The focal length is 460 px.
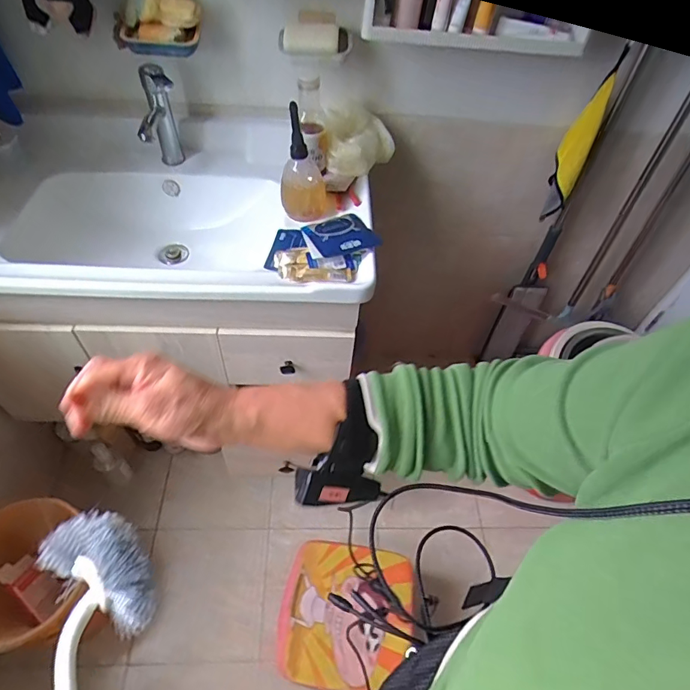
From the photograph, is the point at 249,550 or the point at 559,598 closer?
the point at 559,598

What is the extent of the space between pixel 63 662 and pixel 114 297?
1.841ft

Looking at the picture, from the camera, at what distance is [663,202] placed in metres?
1.134

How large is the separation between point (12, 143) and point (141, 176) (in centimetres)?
26.1

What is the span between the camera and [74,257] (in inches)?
39.17

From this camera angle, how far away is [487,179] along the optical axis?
42.37 inches

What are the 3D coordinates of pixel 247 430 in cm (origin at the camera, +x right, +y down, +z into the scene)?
(-7.6, 6.6, 35.6)

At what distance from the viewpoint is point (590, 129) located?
89.8 centimetres

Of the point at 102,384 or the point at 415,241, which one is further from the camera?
the point at 415,241

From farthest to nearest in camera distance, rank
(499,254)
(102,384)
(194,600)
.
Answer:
1. (499,254)
2. (194,600)
3. (102,384)

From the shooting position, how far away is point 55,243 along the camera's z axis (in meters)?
0.971

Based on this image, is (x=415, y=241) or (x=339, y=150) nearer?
(x=339, y=150)

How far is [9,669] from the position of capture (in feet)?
3.652

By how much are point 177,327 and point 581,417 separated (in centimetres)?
74.3

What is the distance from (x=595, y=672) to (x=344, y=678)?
35.07 inches

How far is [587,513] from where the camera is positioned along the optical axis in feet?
0.823

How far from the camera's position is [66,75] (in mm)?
863

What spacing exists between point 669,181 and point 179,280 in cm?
110.9

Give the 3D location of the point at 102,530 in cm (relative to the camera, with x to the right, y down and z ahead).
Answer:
(-20.4, 15.6, 38.9)

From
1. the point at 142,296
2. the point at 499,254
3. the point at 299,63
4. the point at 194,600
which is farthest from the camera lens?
the point at 499,254

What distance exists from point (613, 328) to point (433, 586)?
0.810 meters

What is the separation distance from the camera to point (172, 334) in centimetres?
87.0

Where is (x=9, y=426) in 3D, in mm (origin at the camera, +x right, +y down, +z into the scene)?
(-800, 195, 1103)
